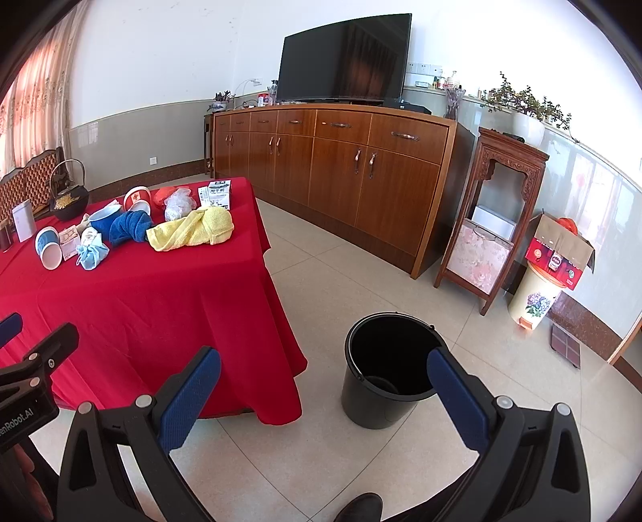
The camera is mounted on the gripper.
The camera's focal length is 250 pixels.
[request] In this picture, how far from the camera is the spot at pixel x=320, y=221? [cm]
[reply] 150.0
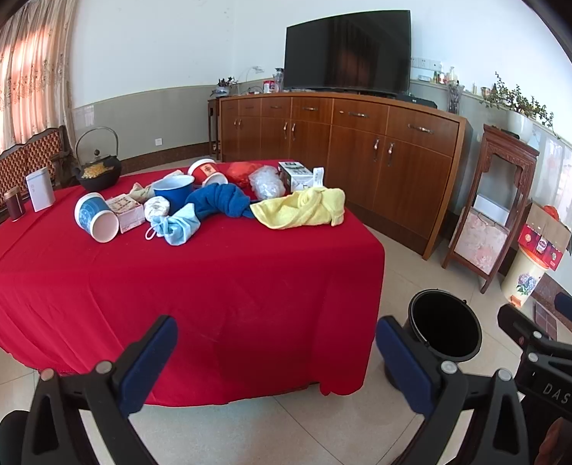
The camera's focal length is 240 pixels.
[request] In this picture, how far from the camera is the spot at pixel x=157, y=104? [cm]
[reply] 216.5
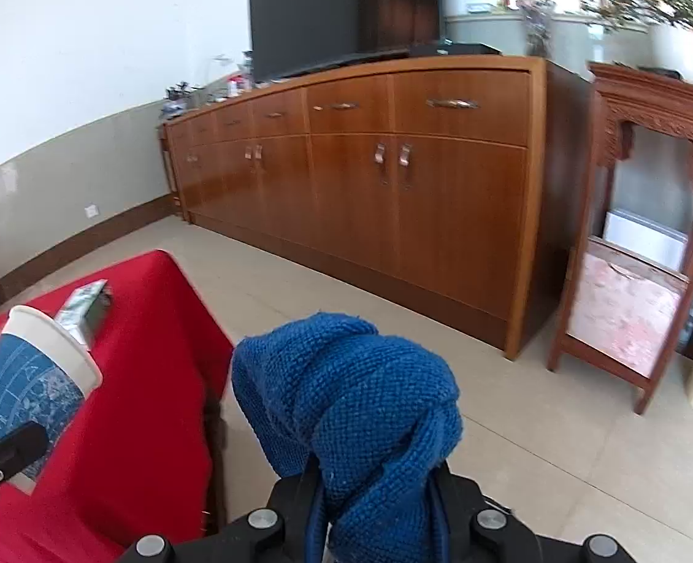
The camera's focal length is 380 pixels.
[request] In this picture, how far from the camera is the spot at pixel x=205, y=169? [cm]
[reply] 195.6
